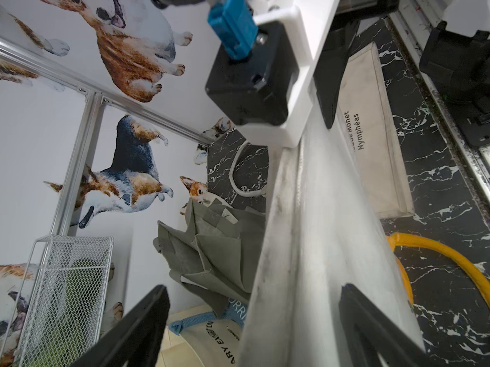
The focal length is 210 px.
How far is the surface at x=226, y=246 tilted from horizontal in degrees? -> 21
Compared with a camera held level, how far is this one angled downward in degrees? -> 43
